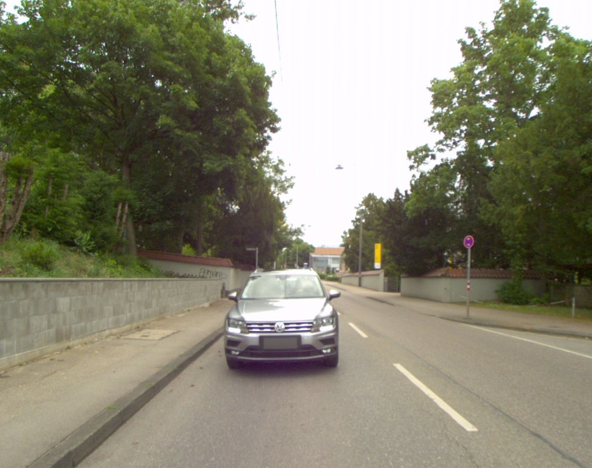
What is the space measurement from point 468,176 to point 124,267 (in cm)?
1954

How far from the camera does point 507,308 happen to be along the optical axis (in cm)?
2133

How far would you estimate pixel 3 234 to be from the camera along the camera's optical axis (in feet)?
31.1

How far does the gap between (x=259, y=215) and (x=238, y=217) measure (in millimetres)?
1302

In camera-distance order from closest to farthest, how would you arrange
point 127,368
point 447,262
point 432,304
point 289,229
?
point 127,368, point 432,304, point 447,262, point 289,229

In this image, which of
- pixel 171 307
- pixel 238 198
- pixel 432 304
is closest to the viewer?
pixel 171 307

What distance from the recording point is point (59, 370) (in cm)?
615

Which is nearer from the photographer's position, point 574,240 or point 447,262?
point 574,240

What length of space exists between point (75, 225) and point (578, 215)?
57.2 feet

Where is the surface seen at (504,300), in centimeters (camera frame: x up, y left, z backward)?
(-370, -1149, -2299)

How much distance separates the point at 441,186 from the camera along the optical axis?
23168 millimetres

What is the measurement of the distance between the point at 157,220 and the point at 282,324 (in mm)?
14831

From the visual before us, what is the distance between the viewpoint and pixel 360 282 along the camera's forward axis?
173 ft

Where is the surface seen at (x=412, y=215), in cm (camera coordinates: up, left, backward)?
(98, -694, -2536)

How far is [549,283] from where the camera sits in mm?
24262

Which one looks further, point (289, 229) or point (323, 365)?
point (289, 229)

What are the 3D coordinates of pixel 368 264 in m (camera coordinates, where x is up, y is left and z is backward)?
(-4.43, -10.17, -58.64)

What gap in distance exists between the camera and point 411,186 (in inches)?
992

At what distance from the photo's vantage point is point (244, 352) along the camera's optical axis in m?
5.96

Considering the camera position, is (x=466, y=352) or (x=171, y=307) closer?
(x=466, y=352)

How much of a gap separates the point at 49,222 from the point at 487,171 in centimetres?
2134

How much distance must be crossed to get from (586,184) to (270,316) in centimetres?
1474

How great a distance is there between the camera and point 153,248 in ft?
81.1
